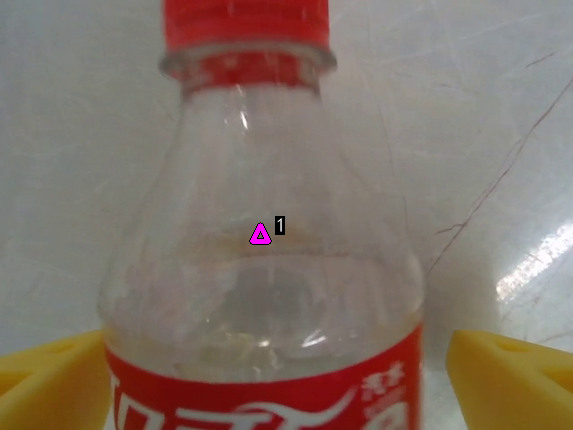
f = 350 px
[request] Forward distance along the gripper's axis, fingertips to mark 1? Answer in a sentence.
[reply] Moving straight along its axis, the tool tip reaches the level of mark 1 after 1.1 cm.
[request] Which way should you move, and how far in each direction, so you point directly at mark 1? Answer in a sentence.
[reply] Lining the jaws up with mark 1 requires a translation of 0.6 cm to the left and 2.9 cm up.
